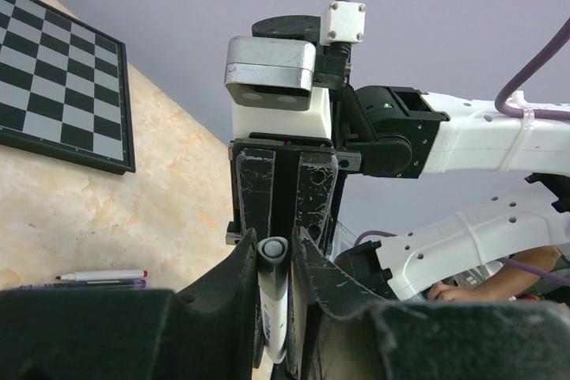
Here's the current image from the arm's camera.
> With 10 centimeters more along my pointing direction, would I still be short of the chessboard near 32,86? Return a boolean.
true
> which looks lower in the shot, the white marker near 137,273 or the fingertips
the white marker near 137,273
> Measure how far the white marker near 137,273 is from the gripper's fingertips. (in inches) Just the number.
10.5
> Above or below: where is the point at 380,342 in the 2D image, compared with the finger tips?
below
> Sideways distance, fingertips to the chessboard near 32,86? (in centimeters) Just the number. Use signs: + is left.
29.5
